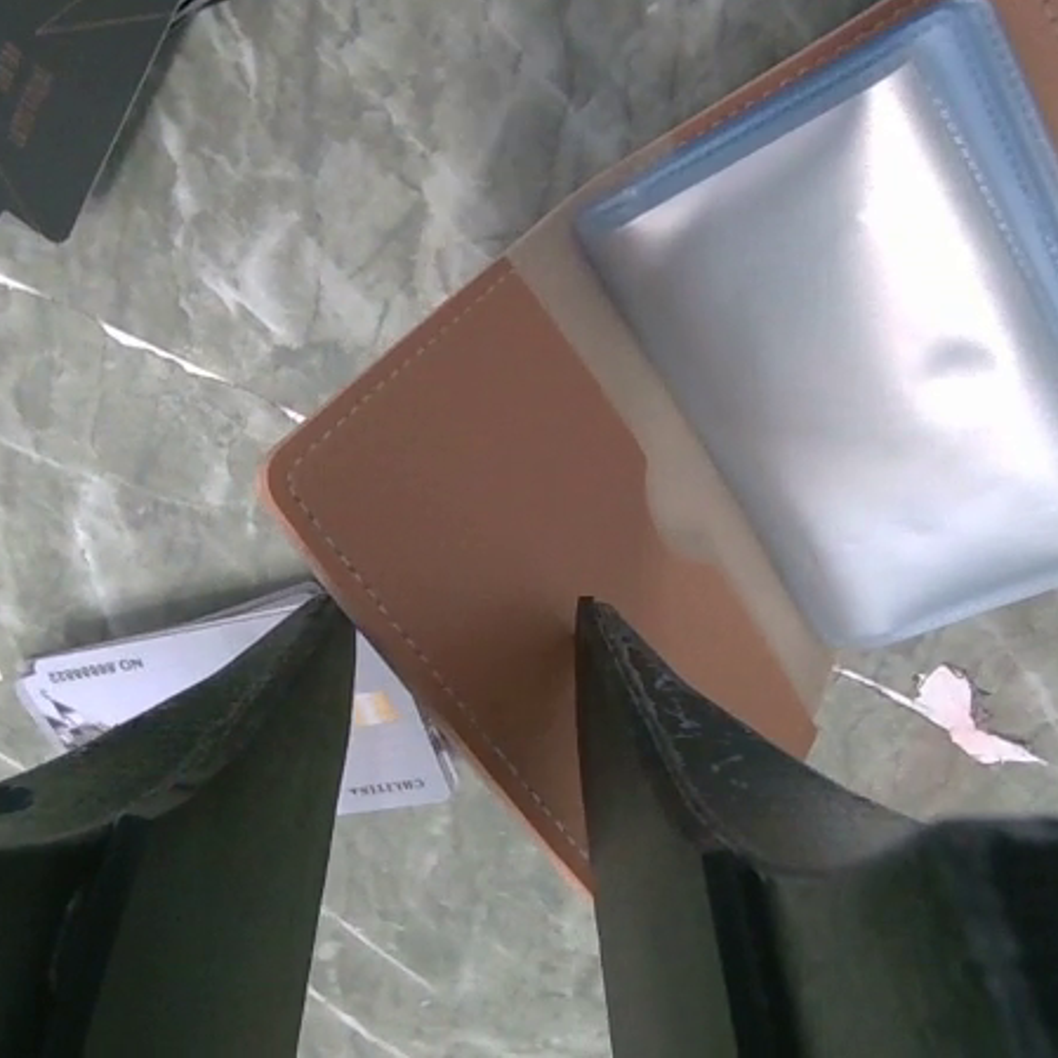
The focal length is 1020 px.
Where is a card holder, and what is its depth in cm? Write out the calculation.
Location: (849, 262)
Opposite edges: (772, 97), (1033, 594)
Size in pixels = √((1033 - 772)² + (594 - 97)²) = 561 px
Actual size ≈ 9.4 cm
Depth = focal length · actual size / size in pixels = 1020 · 9.4 / 561 = 17.1 cm
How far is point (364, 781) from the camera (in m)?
0.229
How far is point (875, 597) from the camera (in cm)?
18.2
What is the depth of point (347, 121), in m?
0.178
